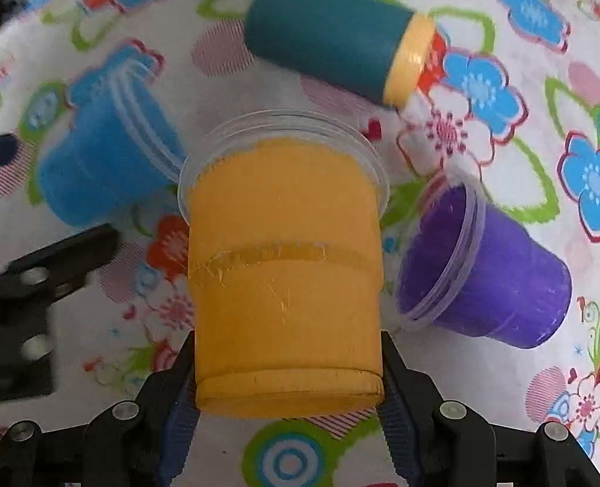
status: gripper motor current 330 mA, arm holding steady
Prompt: Quick check: how far is the blue cup located at x=102, y=163 from the purple cup located at x=485, y=270?
Response: 17.8 cm

Prompt: the depth at the surface at x=537, y=320?
Response: 13.8 cm

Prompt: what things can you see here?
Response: four colored cups, a floral cloth and black gripper parts

Prompt: Tell me the distance from the viewpoint to the blue cup located at x=102, y=163.
Response: 15.7 cm

Prompt: Distance of the surface at x=5, y=56 relative to the surface at x=184, y=27?
Response: 22.5 cm

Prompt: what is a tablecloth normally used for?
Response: it's used to cover and protect a table or make it look nicer.

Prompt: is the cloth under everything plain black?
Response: no, it's white with colorful flowers

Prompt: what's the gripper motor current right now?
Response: 330 mA

